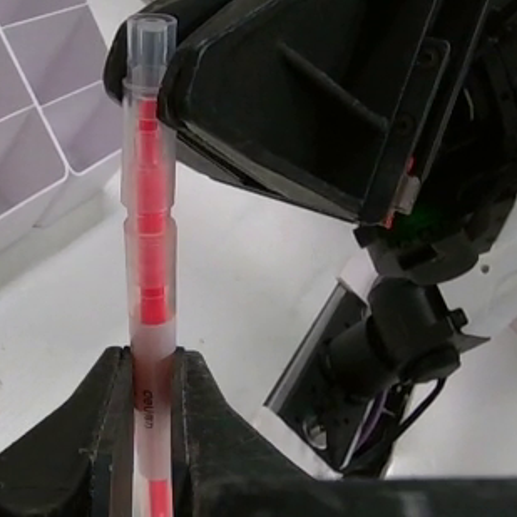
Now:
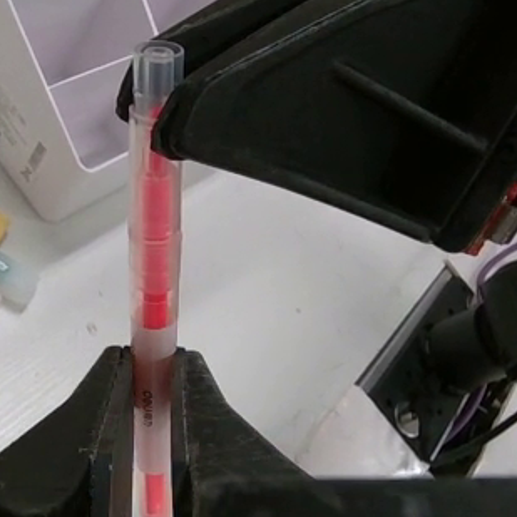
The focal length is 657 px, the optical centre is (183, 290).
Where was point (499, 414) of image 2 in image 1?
[402, 415]
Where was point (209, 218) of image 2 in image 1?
[106, 262]
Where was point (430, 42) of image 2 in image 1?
moved
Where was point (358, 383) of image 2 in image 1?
[267, 404]
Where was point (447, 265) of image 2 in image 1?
[340, 281]
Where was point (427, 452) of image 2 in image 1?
[337, 461]
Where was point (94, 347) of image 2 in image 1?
[1, 401]
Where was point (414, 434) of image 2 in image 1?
[323, 445]
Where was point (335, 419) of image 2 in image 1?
hidden
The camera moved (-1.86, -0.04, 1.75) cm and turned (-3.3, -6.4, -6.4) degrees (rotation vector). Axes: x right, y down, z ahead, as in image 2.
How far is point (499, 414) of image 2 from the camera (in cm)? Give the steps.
Match in image 1: (402, 415)
Lens distortion: small
Without the rotation = (402, 415) rotated by (3.3, 6.4, 6.4) degrees = (470, 409)
Disparity in x = 470 - 499 = -29 px
Pixels from centre = 470 - 183 = 287 px
Depth = (focal length * move right - pixels from centre * move ahead) / disparity = (657 * (-1.86) - 287 * 1.75) / (-29) = (-1222.02 - 502.25) / (-29) = -1724.27 / (-29) = 59.5 cm
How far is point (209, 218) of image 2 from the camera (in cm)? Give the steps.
Match in image 1: (106, 262)
Lens distortion: small
Without the rotation = (106, 262) rotated by (3.3, 6.4, 6.4) degrees = (185, 220)
Disparity in x = 185 - 209 = -24 px
Pixels from centre = 185 - 183 = 2 px
Depth = (focal length * move right - pixels from centre * move ahead) / disparity = (657 * (-1.86) - 2 * 1.75) / (-24) = (-1222.02 - 3.5) / (-24) = -1225.52 / (-24) = 51.1 cm
